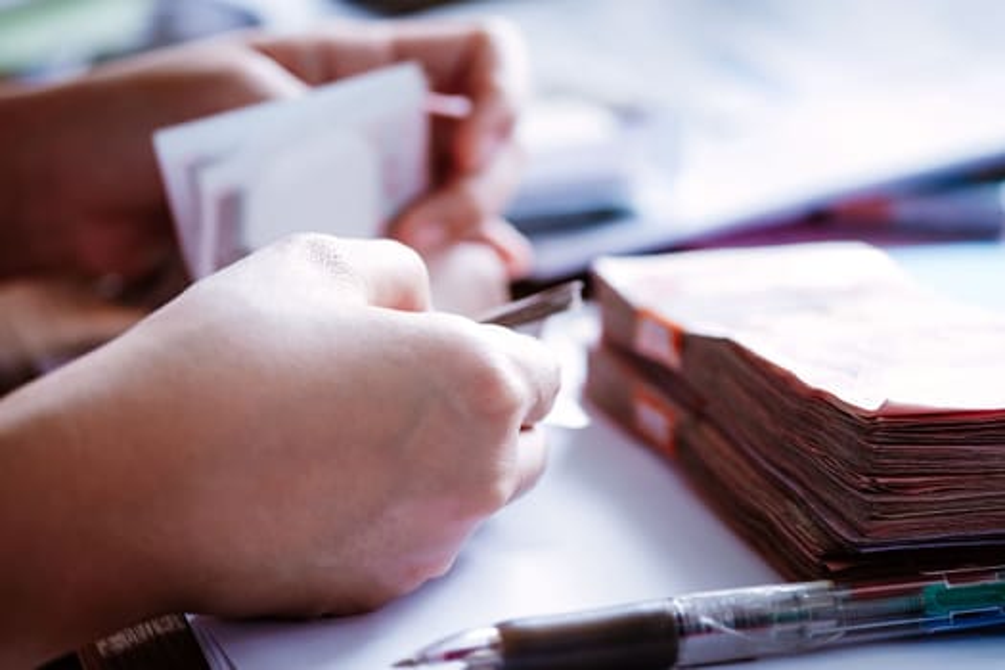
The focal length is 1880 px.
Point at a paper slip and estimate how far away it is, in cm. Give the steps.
Position in the image: (297, 167)
Edges: (171, 207), (427, 125)
Apparent size = √((427 − 171)² + (207 − 125)²) = 269 px
Physical size ≈ 8.5 cm
Depth = focal length × physical size / apparent size = 1880 × 8.5 / 269 = 59.4 cm
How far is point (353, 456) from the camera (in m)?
0.435
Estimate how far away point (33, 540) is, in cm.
42.5
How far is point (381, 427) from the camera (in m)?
0.437
